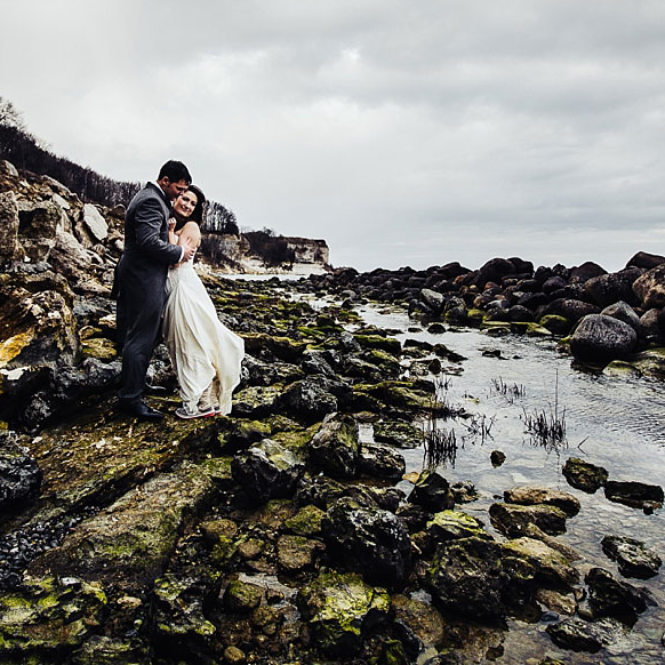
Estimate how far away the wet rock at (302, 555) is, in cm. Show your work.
Edge pixels: (275, 547), (324, 547)
Real size ~ 36.0 cm
Size in pixels = 324 - 275 = 49 px
Focal length ~ 490 px
Distance from the camera = focal length * real size / size in pixels = 490 * 36.0 / 49 = 360.0 cm
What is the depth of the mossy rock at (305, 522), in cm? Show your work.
Edge pixels: (282, 524), (321, 524)
Real size ~ 31.9 cm
Size in pixels = 321 - 282 = 39 px
Distance from the camera = focal length * real size / size in pixels = 490 * 31.9 / 39 = 400.8 cm
